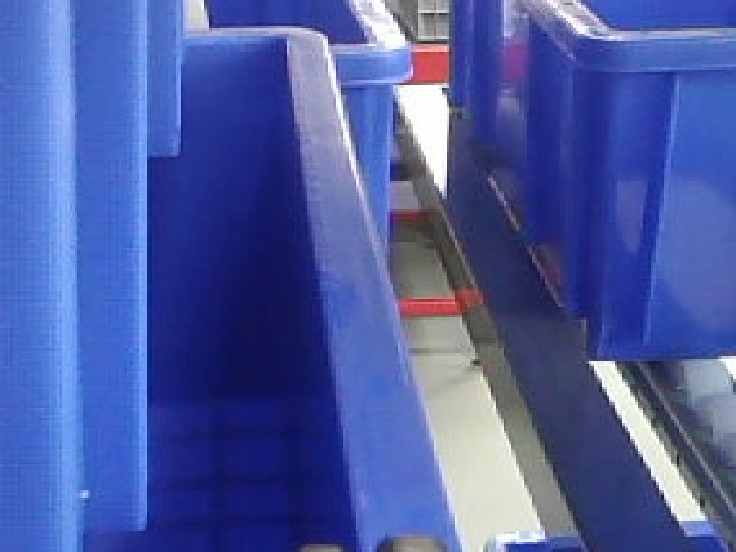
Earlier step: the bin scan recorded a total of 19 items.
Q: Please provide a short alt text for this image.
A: Blue plastic bins beside dark rails
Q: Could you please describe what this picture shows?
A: The picture shows a close view of several blue plastic bins, with dark rails, red crossbars and a pale floor visible between them.
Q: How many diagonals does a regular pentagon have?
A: Five diagonals
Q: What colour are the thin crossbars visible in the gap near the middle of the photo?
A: The thin crossbars are red.
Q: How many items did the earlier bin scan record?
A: The earlier bin scan recorded 19 items.
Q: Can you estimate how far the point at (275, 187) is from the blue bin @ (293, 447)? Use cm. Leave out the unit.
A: 11.0
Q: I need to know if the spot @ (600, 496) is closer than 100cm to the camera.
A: yes
